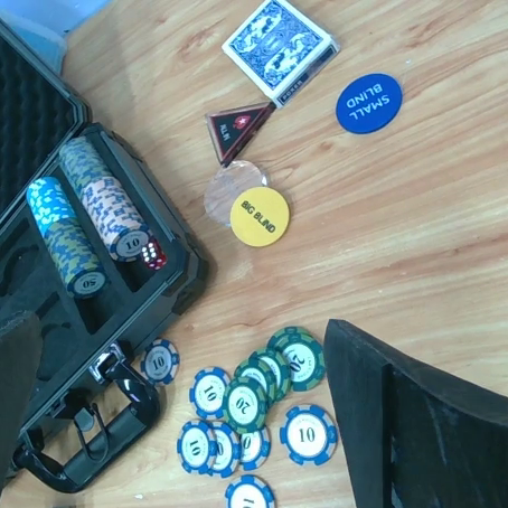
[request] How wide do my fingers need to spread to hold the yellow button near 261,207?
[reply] 4.7 cm.
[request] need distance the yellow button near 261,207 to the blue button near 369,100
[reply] 11.4 cm.
